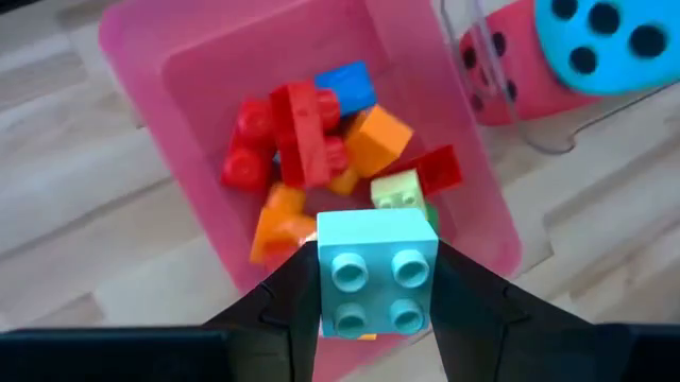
**Depth of the pink tray @ [159, 64] from the viewer? In mm, please. Roughly is fine.**
244

**I'm wondering how far the pink tray @ [159, 64] is from the point at [262, 30]. In mm, please. Roughly is fine.**
78

**The point at [15, 280] closer than the point at [401, 300]?**
no

**Checking: how far is the point at [38, 256] from my camera right now? In mm, please. Roughly is fine.**
237

**Checking: how far is the point at [419, 88] from my camera right now? In mm, please. Roughly is fine.**
276

